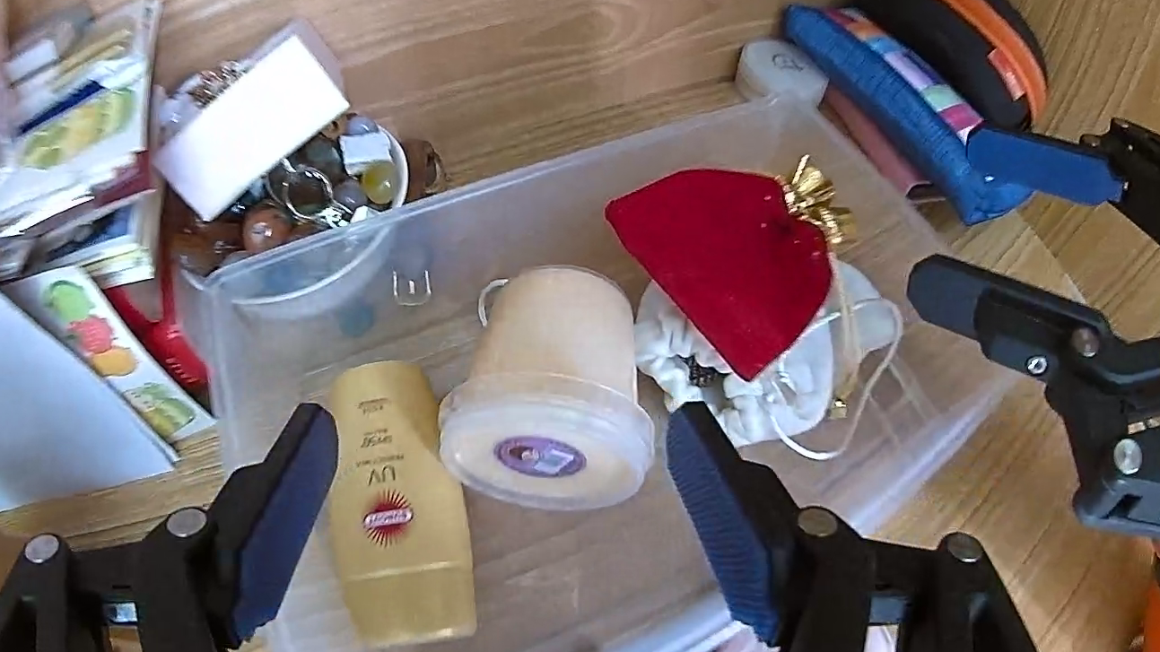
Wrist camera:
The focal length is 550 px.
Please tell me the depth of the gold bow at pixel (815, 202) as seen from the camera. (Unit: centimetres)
approximately 18.3 centimetres
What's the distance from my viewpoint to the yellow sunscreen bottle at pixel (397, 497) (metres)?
approximately 0.169 metres
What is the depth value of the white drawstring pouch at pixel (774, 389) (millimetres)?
approximately 184 millimetres
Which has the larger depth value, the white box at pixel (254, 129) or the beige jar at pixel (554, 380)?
the white box
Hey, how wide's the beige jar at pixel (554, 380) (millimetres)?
approximately 54 millimetres
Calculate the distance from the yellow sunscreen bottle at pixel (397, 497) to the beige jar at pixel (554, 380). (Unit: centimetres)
approximately 6.9 centimetres
